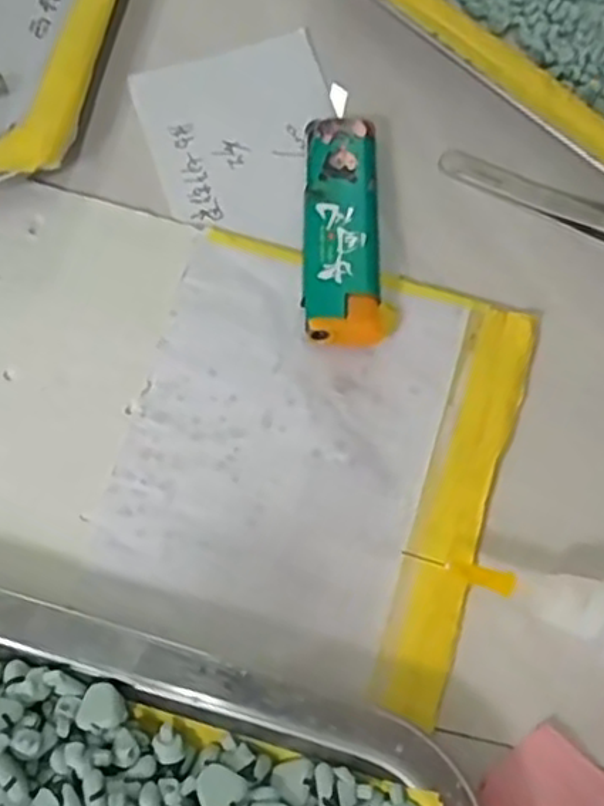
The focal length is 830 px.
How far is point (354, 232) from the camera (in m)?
0.252
